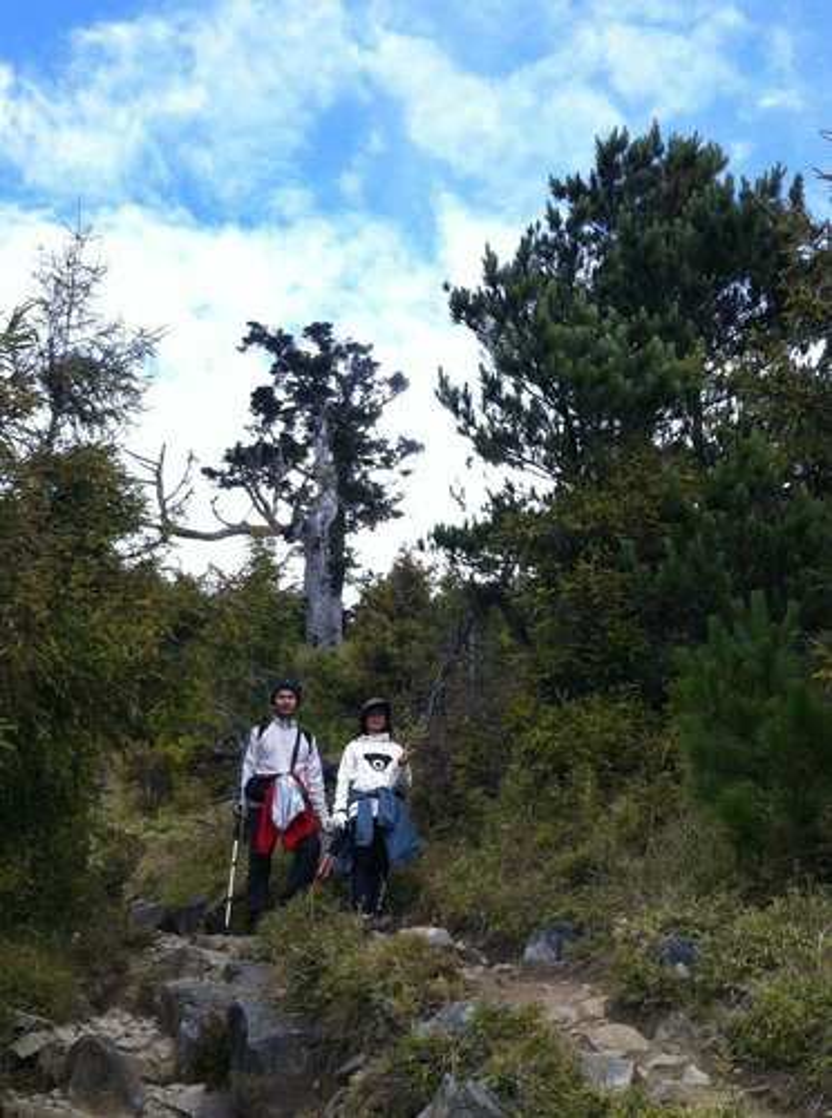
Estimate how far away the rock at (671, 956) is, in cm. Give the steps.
Endpoints: (650, 954), (698, 954)
Actual span ≈ 25.3 cm
Apparent span = 698 − 650 = 48 px
Focal length ≈ 1120 px
Distance = focal length × actual span / apparent span = 1120 × 25.3 / 48 = 590.3 cm
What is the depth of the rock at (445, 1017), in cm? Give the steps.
Endpoints: (415, 1025), (471, 1022)
Actual span ≈ 28.1 cm
Apparent span = √((471 − 415)² + (1025 − 1022)²) = 56 px
Distance = focal length × actual span / apparent span = 1120 × 28.1 / 56 = 562.0 cm
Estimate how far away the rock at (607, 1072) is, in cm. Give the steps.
Endpoints: (581, 1072), (635, 1072)
Actual span ≈ 23.8 cm
Apparent span = 635 − 581 = 54 px
Distance = focal length × actual span / apparent span = 1120 × 23.8 / 54 = 493.6 cm
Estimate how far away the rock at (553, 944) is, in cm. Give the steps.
Endpoints: (523, 959), (577, 927)
Actual span ≈ 40.5 cm
Apparent span = √((577 − 523)² + (959 − 927)²) = 63 px
Distance = focal length × actual span / apparent span = 1120 × 40.5 / 63 = 720.0 cm
